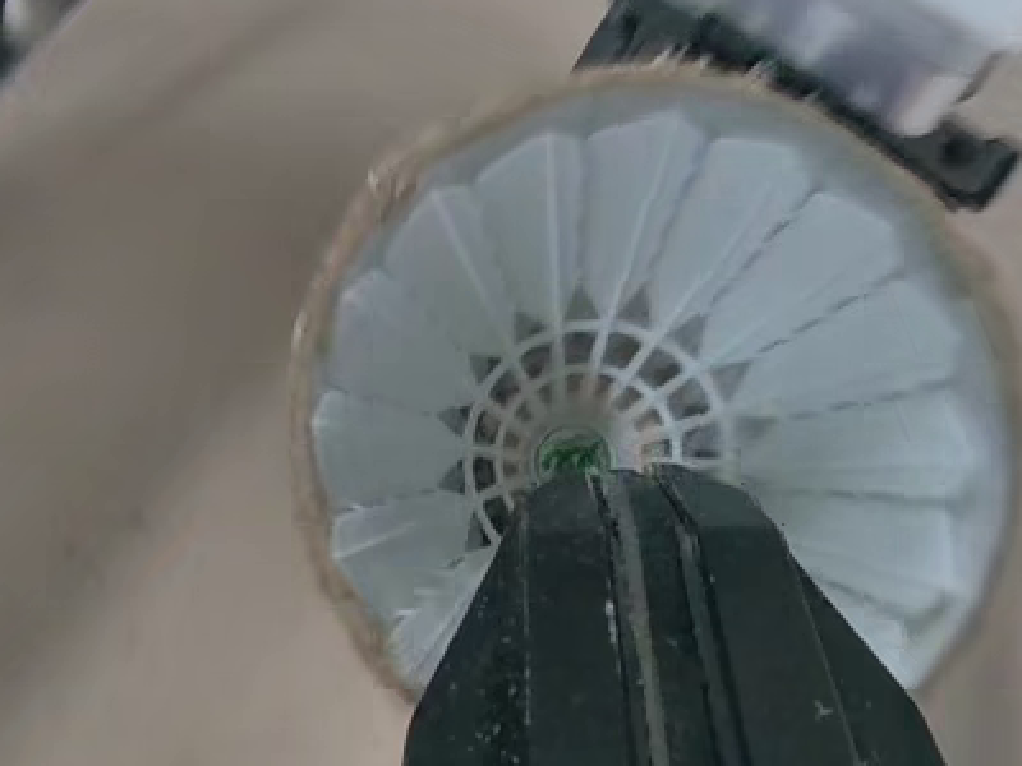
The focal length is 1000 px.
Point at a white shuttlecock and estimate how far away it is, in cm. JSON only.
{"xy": [793, 325], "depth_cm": 11.1}
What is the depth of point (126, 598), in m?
0.194
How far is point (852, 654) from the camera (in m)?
0.067
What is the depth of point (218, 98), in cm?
24.9
